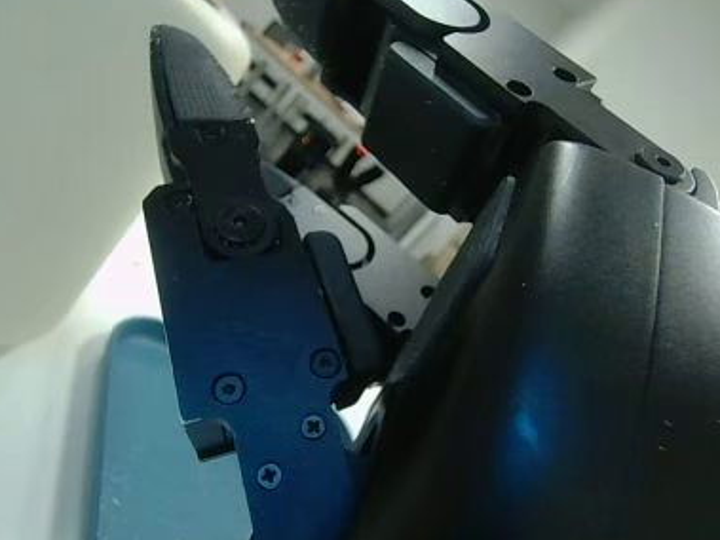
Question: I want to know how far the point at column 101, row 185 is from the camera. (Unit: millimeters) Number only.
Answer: 224

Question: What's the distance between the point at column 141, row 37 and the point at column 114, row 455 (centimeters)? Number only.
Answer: 16.0

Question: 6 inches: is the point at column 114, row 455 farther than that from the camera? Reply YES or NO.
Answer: YES

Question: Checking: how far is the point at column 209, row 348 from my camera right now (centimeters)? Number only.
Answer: 7.8

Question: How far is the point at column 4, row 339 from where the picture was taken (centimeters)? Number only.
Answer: 23.6

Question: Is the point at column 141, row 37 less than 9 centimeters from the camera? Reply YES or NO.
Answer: NO

